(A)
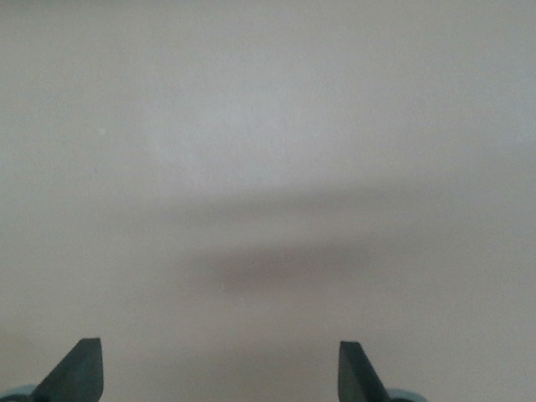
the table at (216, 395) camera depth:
57 cm
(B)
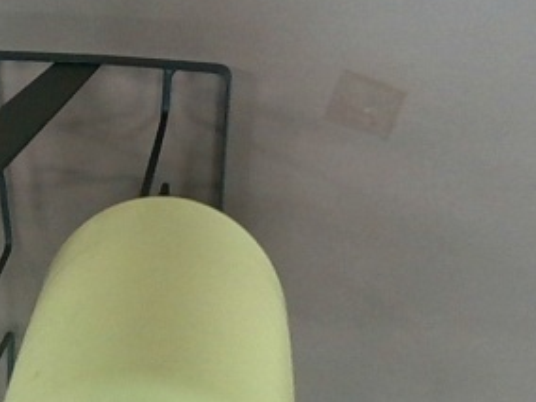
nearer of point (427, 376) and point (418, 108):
point (418, 108)
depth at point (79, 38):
31 cm
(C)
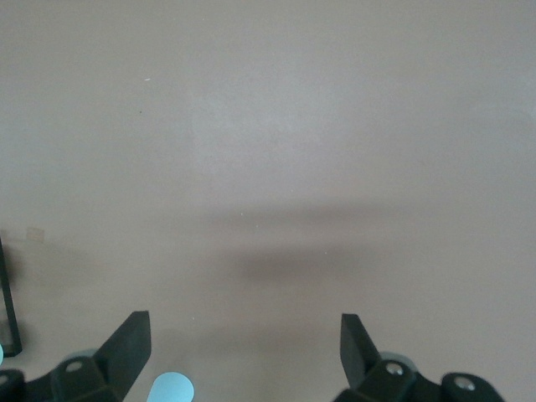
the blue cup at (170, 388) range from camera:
54 cm
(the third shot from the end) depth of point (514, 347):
57 cm
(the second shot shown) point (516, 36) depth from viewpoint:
31 cm
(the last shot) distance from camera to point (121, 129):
52 cm
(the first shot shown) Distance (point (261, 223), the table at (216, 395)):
26 cm
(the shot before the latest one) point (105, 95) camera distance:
32 cm
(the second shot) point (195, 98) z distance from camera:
32 cm
